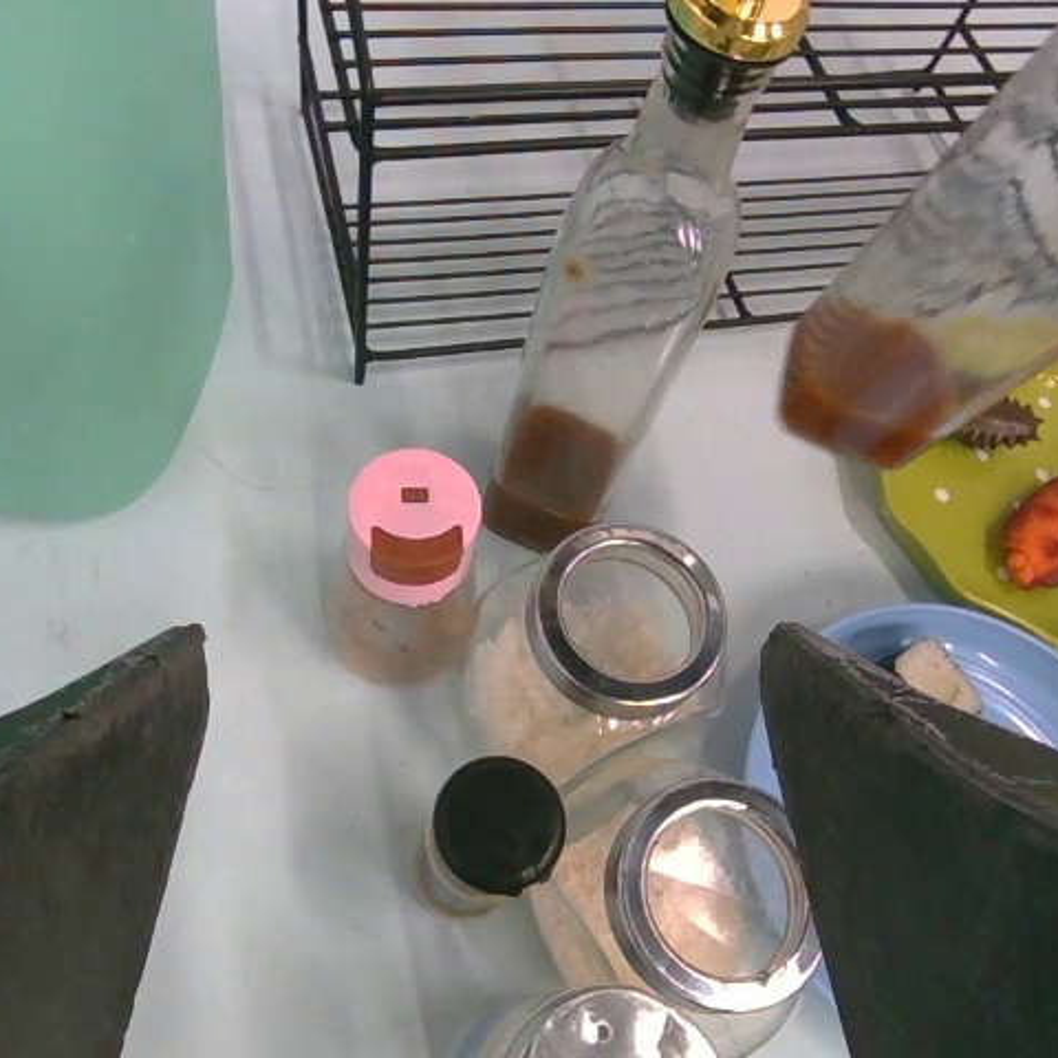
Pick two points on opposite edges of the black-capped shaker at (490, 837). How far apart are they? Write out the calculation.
True size ≈ 4.0 cm
Edge pixels: (431, 818), (558, 860)
Size in the image = √((558 − 431)² + (860 − 818)²) = 134 px
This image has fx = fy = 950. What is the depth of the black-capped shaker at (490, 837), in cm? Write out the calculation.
Distance = focal length × true size ÷ size in the image = 950 × 4.0 ÷ 134 = 28.4 cm
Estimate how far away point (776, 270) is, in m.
0.552
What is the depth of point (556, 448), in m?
0.372
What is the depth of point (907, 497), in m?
0.481
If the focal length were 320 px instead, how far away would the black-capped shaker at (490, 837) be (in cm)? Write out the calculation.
Distance = focal length × true size ÷ size in the image = 320 × 4.0 ÷ 134 = 9.6 cm
